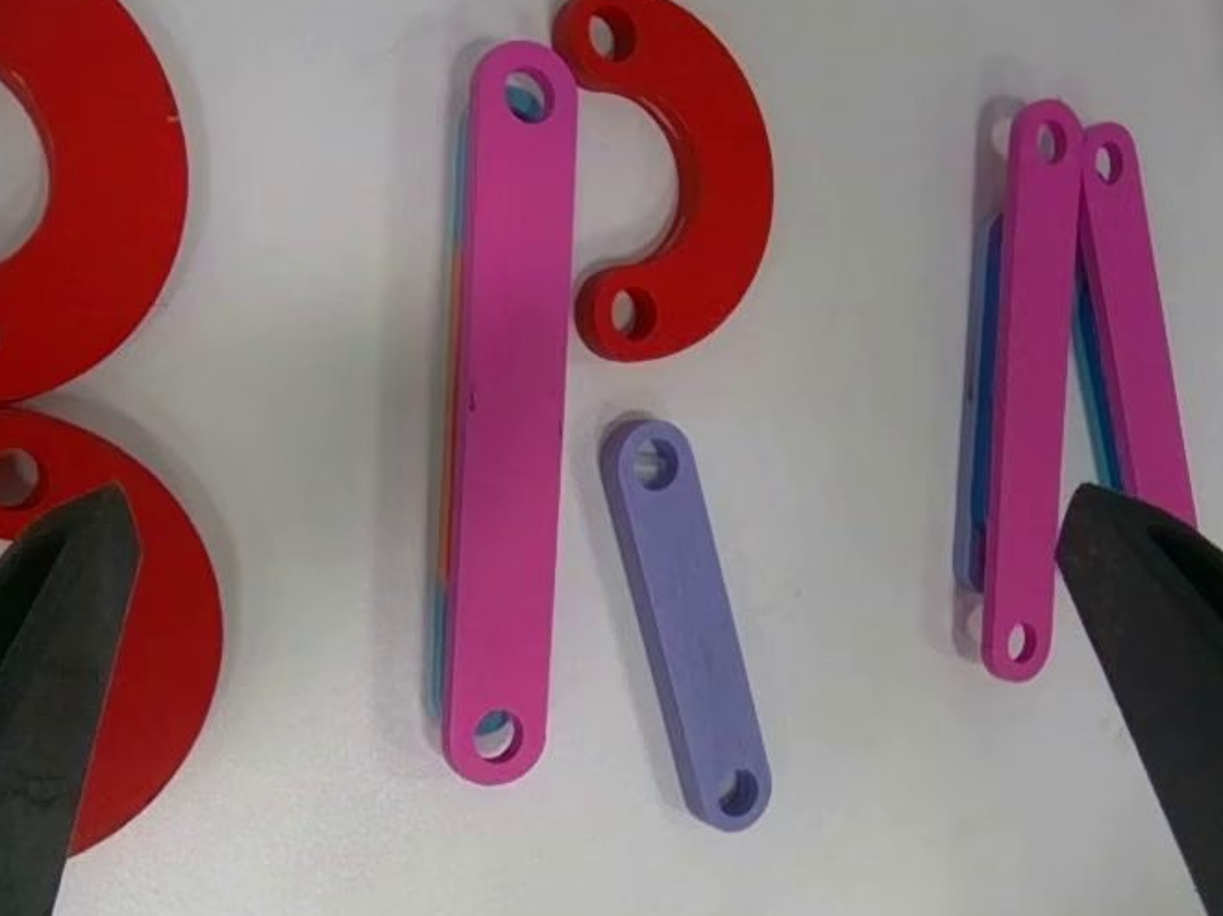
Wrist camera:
To drag a selection box from the center of the purple plastic bar at (644, 450) to the center of the long pink bar at (1038, 200) in top-origin pixel coordinates, would the y displacement be negative or positive? negative
With the photo rotated by two full turns, is the long pink bar at (1038, 200) to the left or right of the purple plastic bar at (644, 450)? right
Moving rightward in the image from the long pink bar at (1038, 200), is the gripper heading toward or away from the purple plastic bar at (644, 450)? away from
